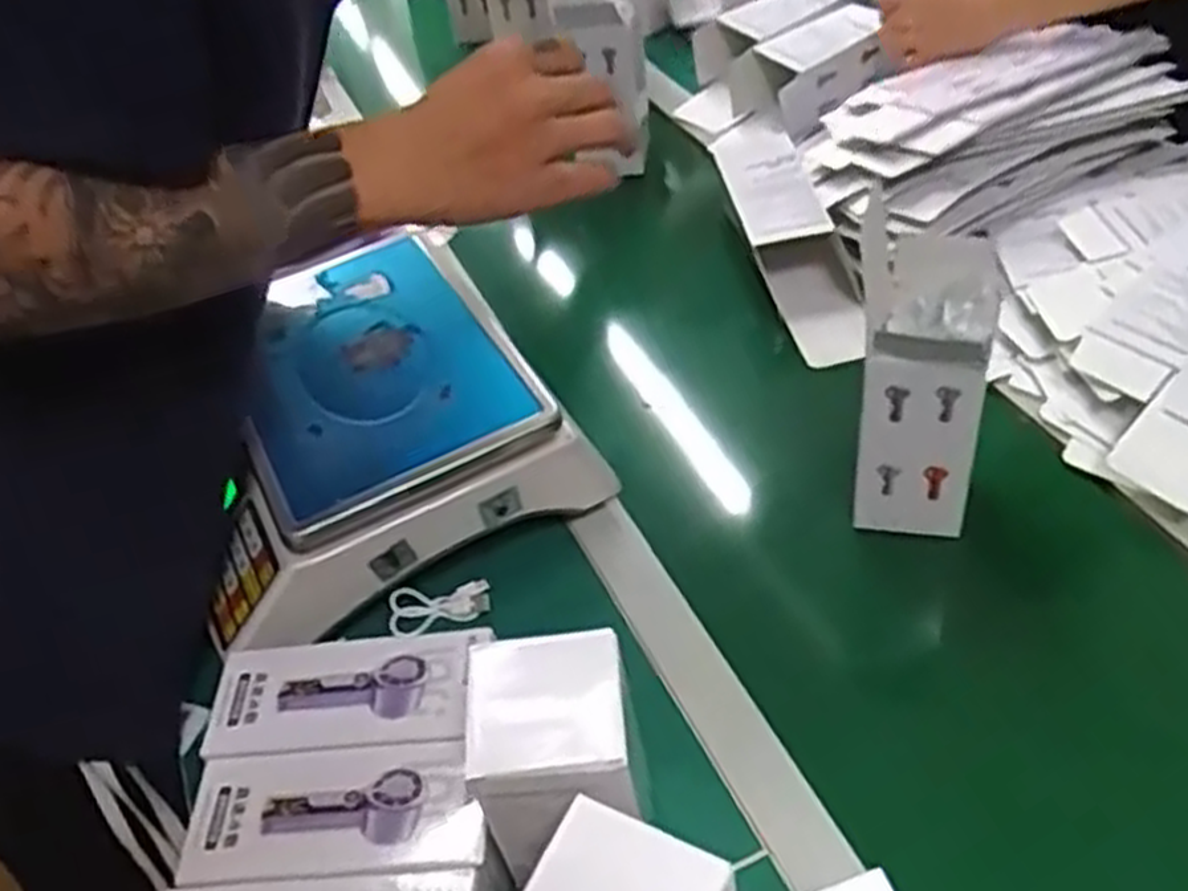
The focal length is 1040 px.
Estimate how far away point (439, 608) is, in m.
0.706
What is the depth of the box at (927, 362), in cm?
69.0
